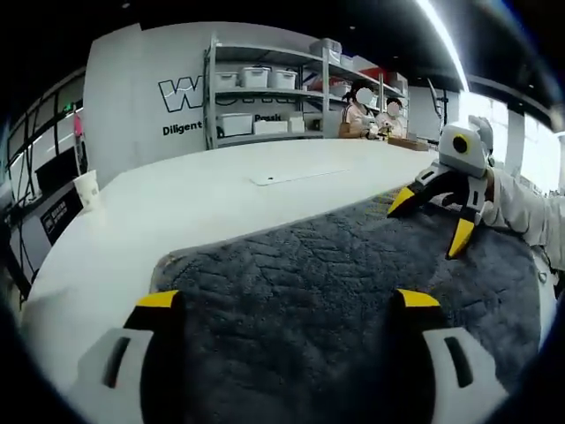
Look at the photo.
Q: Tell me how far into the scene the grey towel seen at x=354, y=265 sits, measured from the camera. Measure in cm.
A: 13.8 centimeters
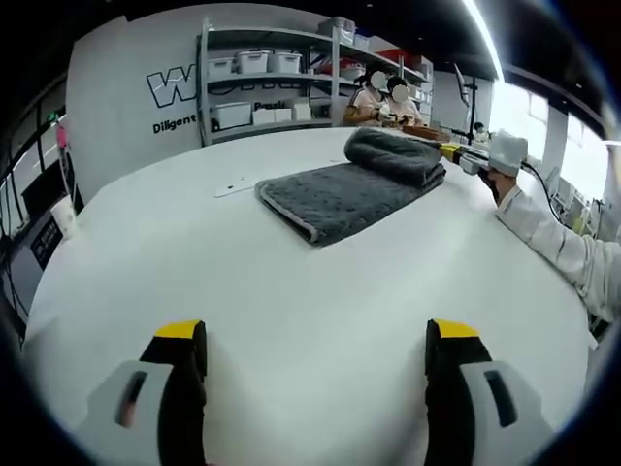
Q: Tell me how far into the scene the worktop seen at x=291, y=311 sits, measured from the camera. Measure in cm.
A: 13.7 centimeters
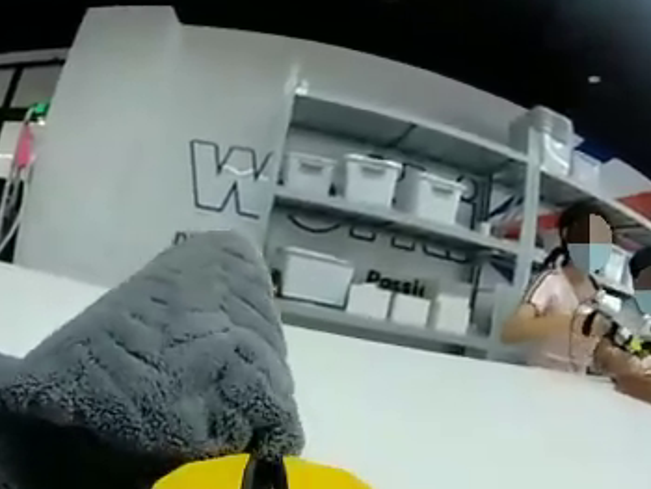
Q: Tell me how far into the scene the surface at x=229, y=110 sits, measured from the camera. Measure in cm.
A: 256.5 centimeters
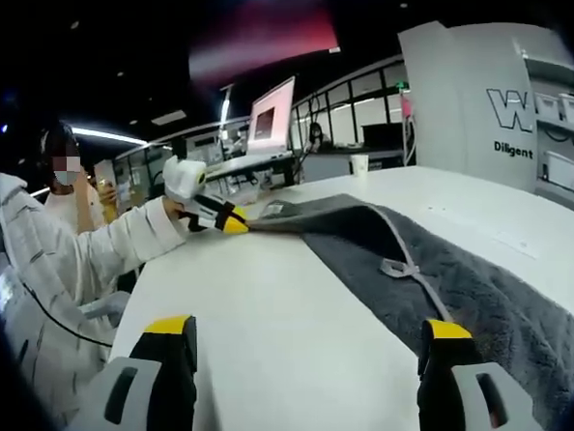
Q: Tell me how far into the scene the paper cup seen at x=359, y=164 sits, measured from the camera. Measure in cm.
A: 74.9 centimeters
